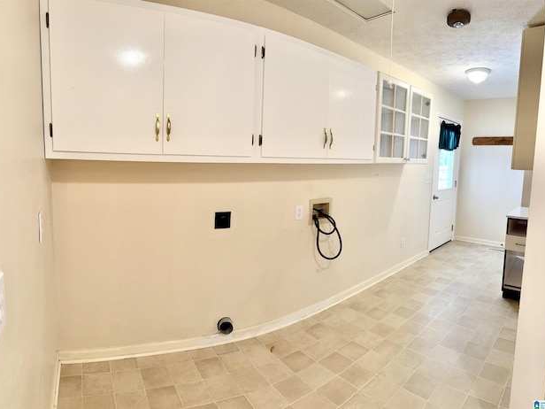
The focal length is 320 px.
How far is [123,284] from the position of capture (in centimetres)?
208

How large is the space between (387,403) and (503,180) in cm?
517

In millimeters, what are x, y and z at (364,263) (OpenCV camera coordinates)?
(1032, 664, 3576)

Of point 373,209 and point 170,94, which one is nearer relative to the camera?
point 170,94

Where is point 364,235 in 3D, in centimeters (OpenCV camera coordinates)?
(102, 34, 352)

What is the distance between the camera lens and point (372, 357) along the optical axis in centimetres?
233

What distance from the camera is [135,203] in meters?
2.04

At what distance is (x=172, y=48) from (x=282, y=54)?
0.75 meters

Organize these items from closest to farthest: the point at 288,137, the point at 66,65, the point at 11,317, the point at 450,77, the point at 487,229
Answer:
the point at 11,317 < the point at 66,65 < the point at 288,137 < the point at 450,77 < the point at 487,229

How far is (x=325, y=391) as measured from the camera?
6.43 feet

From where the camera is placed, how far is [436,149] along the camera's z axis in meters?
4.93

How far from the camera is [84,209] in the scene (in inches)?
76.1

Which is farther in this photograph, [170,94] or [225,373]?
[225,373]

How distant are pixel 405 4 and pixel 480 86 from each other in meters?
3.19

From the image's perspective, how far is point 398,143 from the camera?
3.48 m

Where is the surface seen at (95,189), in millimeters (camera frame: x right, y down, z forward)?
(-1086, -95, 1942)

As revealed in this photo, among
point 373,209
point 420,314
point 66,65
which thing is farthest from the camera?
point 373,209

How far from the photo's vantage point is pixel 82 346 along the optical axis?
205 centimetres

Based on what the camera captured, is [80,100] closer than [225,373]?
Yes

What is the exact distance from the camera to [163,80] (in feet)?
5.71

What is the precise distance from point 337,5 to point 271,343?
2611mm

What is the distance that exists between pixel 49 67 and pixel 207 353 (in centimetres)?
197

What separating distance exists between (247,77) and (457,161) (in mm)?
5251
